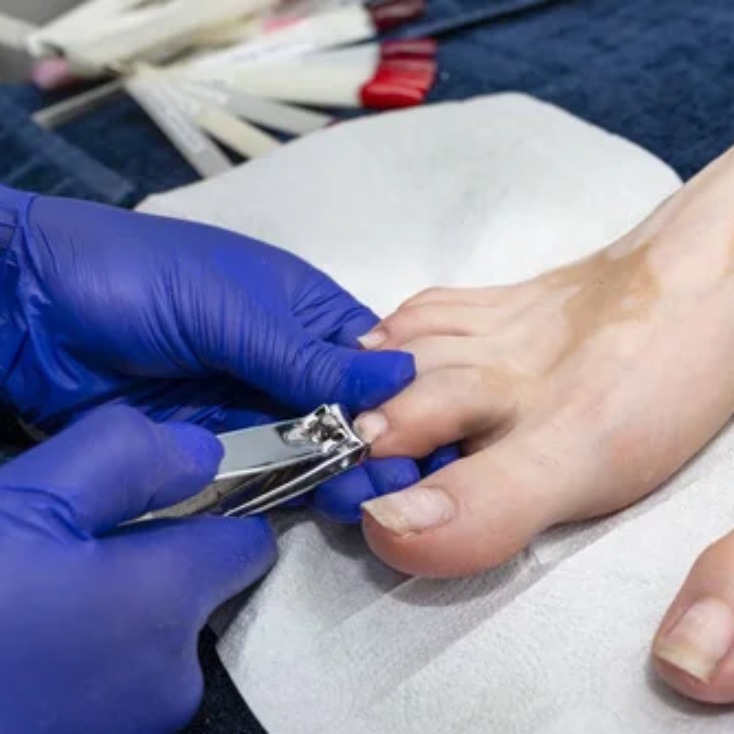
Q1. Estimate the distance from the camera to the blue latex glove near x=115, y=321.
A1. Roughly 53.1 centimeters.

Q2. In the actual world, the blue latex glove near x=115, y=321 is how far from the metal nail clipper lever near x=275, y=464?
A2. They're about 8.1 centimeters apart.

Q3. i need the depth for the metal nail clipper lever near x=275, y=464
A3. Roughly 48.5 centimeters.

